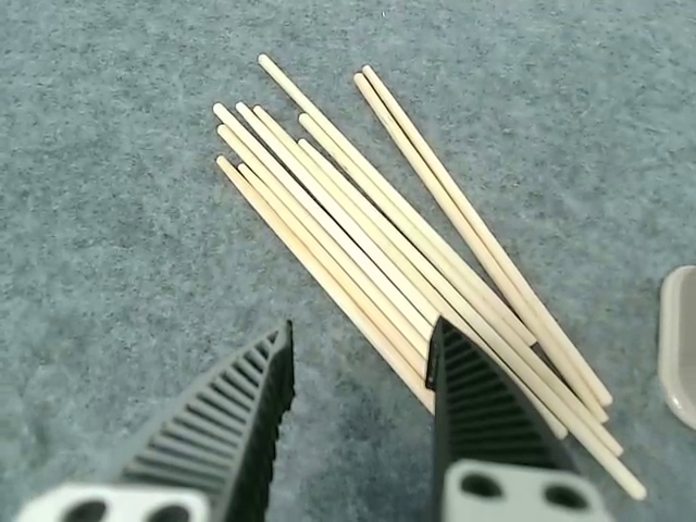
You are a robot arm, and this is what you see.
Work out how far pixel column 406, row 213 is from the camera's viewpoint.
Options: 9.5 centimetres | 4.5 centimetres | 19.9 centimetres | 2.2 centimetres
19.9 centimetres
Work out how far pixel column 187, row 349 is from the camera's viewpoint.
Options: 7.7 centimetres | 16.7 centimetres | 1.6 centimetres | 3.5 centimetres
16.7 centimetres
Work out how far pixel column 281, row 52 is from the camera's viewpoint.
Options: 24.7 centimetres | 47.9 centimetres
24.7 centimetres
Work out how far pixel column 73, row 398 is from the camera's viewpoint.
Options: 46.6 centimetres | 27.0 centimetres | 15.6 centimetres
15.6 centimetres
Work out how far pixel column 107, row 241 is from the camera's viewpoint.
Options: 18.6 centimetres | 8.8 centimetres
18.6 centimetres
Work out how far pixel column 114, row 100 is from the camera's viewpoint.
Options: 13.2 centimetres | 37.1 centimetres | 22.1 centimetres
22.1 centimetres
